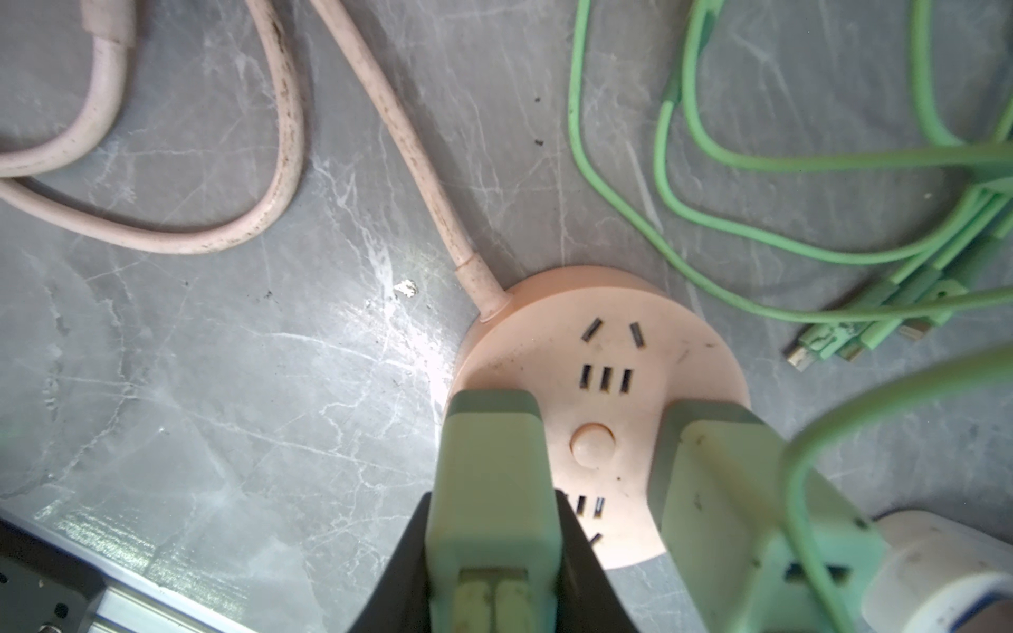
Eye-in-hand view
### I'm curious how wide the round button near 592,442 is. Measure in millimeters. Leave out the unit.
13

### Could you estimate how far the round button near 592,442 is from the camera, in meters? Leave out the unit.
0.105

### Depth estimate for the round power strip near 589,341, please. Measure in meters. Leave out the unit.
0.101

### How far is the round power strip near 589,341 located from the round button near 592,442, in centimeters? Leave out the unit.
2.9

